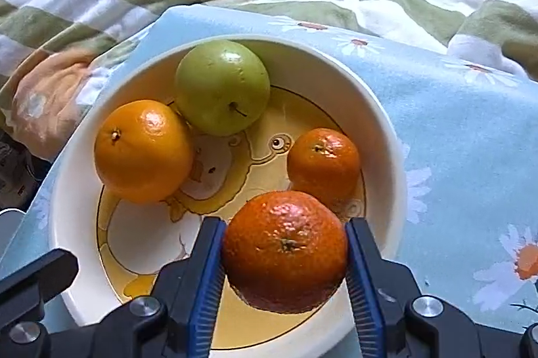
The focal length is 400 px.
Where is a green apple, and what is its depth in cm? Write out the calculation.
Position in the image: (220, 82)
Edges: (222, 40), (222, 136)
Size in the image = 136 - 40 = 96 px
Physical size ≈ 5.4 cm
Distance = focal length * physical size / size in the image = 400 * 5.4 / 96 = 22.5 cm
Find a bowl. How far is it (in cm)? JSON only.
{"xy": [121, 242], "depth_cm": 22.3}
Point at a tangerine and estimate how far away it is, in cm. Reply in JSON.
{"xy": [143, 144], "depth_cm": 19.9}
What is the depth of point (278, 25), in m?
0.304
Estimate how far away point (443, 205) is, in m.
0.204
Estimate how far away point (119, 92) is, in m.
0.244
